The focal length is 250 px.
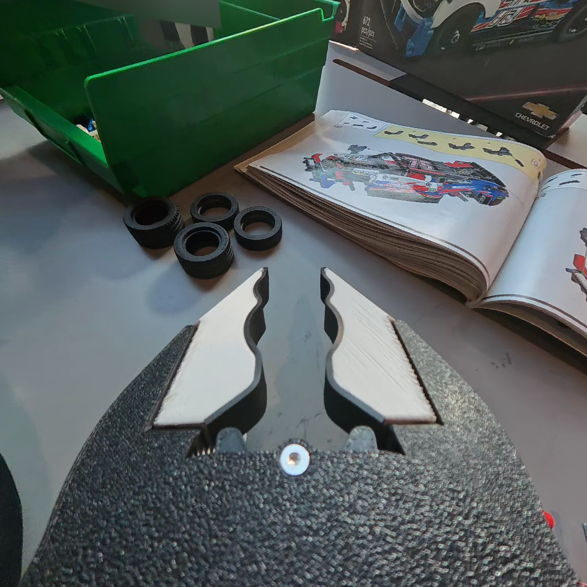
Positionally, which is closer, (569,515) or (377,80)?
(569,515)

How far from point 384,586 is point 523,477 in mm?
38

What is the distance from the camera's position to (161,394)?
68mm

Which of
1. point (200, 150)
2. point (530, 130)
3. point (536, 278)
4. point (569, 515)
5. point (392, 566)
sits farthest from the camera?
point (530, 130)

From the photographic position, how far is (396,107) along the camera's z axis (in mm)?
379

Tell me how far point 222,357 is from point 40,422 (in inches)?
6.09

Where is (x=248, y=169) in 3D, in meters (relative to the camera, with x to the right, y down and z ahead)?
(-0.047, -0.126, 0.263)

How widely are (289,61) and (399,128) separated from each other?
14.8 centimetres

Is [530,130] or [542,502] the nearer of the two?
[542,502]

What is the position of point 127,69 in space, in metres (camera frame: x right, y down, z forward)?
(-0.107, -0.143, 0.167)

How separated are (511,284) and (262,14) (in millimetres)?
423

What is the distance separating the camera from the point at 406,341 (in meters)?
0.086

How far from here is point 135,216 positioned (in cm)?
21.6

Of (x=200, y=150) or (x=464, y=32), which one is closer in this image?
(x=200, y=150)

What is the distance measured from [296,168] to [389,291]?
0.150 m

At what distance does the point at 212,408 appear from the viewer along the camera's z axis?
0.065 m

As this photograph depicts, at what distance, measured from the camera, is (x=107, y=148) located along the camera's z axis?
0.186 metres

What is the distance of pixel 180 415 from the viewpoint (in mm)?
63

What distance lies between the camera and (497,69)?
1.157ft

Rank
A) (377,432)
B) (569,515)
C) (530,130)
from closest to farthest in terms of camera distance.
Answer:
(377,432) < (569,515) < (530,130)

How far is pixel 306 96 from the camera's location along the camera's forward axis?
0.325m

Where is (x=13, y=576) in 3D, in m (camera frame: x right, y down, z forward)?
(-0.129, 0.130, 0.116)

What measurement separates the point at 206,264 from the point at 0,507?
0.545 feet
